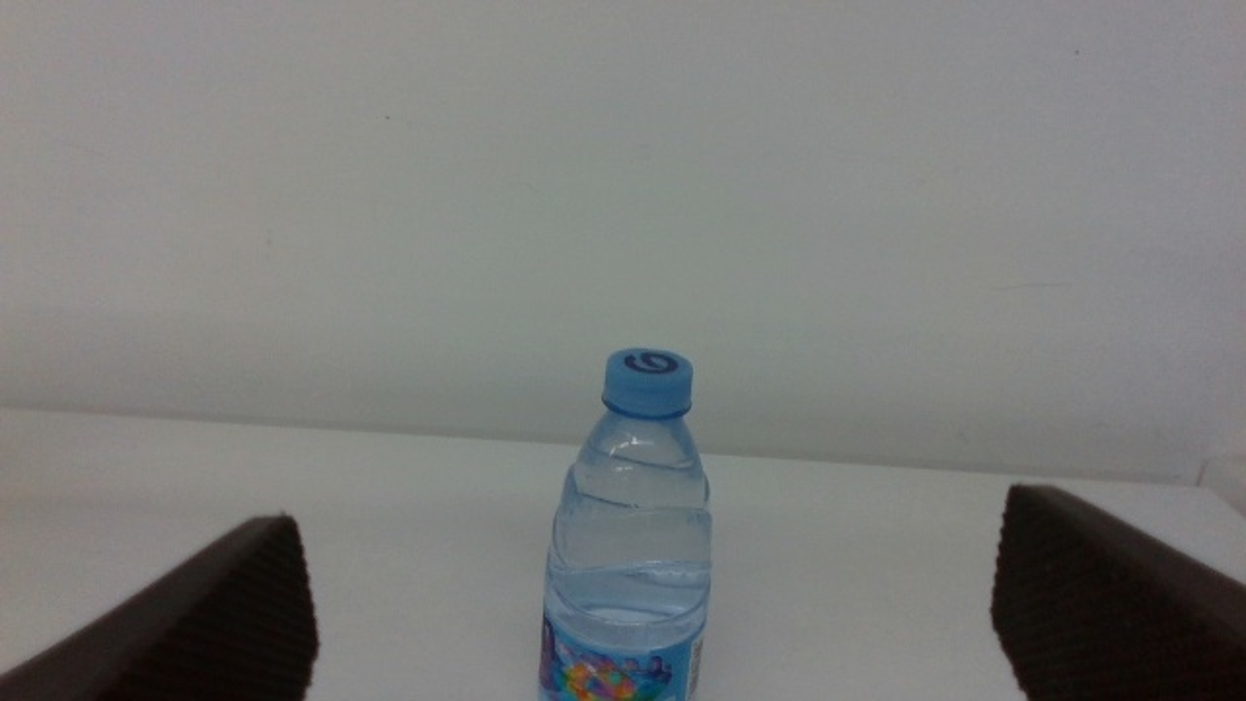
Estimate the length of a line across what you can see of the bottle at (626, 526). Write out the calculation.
Actual span ~ 6.5 cm
Opposite edges: (553, 522), (710, 532)
Span in the image = sqrt((710 - 553)**2 + (532 - 522)**2) = 157 px
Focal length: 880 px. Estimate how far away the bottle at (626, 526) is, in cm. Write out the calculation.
Distance from the camera = focal length * actual span / span in the image = 880 * 6.5 / 157 = 36.4 cm
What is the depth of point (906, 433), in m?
0.677
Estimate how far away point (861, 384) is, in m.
0.662
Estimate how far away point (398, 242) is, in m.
0.620
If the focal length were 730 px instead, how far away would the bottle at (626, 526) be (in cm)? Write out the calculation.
Distance from the camera = focal length * actual span / span in the image = 730 * 6.5 / 157 = 30.2 cm
